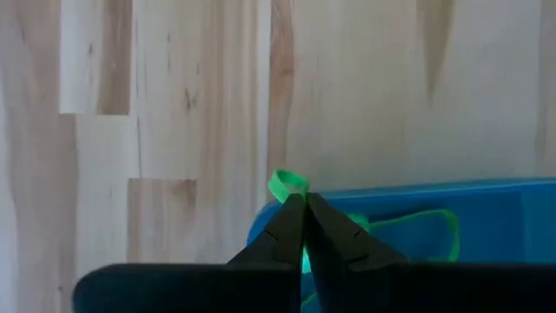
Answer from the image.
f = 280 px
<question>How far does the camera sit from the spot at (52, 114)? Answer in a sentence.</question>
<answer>It's 17.5 cm away.</answer>
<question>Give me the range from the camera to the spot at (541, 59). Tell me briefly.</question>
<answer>18.4 cm from the camera.</answer>
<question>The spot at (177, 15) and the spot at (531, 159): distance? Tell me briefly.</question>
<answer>About 24.9 cm.</answer>
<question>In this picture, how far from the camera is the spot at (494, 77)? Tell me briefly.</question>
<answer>18.4 cm from the camera.</answer>
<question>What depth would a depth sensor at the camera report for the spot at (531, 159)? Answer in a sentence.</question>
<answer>I'd say 18.5 cm.</answer>
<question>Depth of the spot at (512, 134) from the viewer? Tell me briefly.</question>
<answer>Looks like 18.5 cm.</answer>
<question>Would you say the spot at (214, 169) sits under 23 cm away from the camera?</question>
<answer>yep</answer>
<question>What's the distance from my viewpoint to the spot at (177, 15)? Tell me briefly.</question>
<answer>Close to 17.7 cm.</answer>
